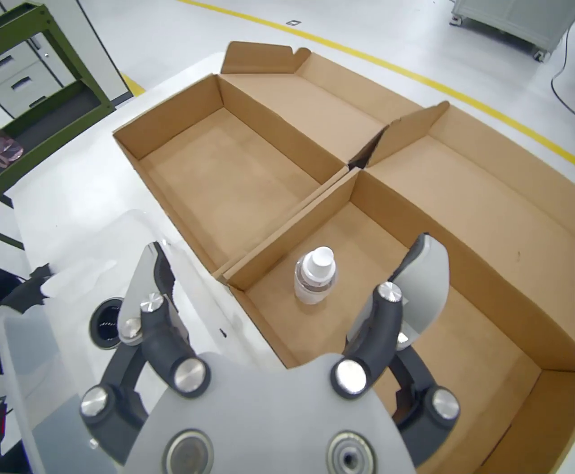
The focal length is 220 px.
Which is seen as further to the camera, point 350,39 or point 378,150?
point 350,39

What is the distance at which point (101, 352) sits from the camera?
0.265 m

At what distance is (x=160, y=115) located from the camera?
0.371 meters

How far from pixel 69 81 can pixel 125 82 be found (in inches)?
13.44

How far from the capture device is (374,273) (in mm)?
270

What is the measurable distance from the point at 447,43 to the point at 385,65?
0.621 meters

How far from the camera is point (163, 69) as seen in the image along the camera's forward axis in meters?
1.664

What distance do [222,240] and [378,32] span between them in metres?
2.223

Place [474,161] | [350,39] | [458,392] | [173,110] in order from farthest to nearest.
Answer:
[350,39] → [173,110] → [474,161] → [458,392]

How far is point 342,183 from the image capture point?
25.5 cm

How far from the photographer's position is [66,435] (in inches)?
8.89

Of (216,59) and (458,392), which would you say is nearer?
(458,392)

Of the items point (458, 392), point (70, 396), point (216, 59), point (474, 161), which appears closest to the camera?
point (458, 392)

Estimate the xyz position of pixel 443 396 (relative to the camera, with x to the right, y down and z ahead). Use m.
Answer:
(0.054, 0.055, 0.064)

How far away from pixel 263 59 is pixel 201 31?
2222mm

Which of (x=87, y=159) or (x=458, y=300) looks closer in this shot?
(x=458, y=300)

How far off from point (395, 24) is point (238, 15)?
1478 mm

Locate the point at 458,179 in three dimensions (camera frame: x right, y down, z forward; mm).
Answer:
(247, -66, 278)

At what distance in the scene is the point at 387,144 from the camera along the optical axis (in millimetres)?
259

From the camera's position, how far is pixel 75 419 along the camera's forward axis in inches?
9.19

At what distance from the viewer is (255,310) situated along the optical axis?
9.85 inches

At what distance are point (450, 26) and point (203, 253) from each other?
8.650ft

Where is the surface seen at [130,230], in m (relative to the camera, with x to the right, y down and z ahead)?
(-0.233, 0.004, 0.336)
